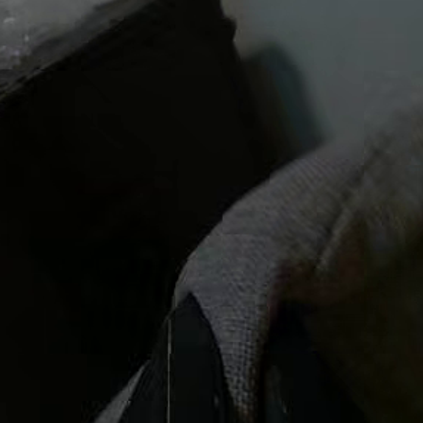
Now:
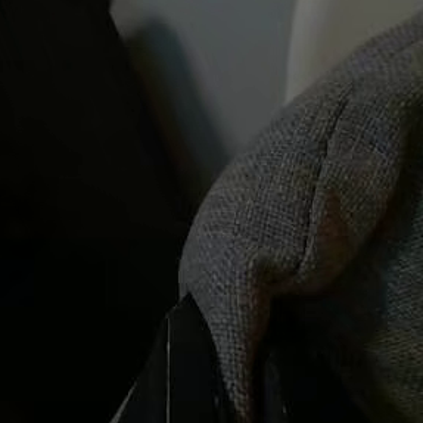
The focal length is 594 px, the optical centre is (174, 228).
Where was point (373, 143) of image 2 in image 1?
moved
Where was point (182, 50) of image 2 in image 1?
[297, 74]
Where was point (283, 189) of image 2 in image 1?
moved
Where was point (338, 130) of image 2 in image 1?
moved
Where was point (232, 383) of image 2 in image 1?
on the gripper
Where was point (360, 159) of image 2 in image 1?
moved
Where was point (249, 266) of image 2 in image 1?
moved
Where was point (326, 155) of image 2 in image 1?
moved
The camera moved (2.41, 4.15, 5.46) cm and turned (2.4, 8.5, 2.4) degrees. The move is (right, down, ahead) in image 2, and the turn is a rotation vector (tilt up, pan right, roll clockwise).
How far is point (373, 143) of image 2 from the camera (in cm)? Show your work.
Same point in image 1: it moved, so can't triangulate
Depth by eye ≈ 8.7 cm
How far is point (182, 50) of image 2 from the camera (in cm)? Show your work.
Same point in image 1: (297, 74)
Lens distortion: small
Corrected for the turn = (297, 74) rotated by (-2.4, -8.5, -2.4) degrees = (201, 100)
Parallax in y = 100 - 50 = 50 px
Pixels from centre = 100 - 228 = -128 px
Depth = (focal length · move down - pixels from centre · move ahead) / parallax = (594 · 4.15 - (-128) · 5.46) / 50 = (2465.1 - (-698.88)) / 50 = 3163.98 / 50 = 63.3 cm
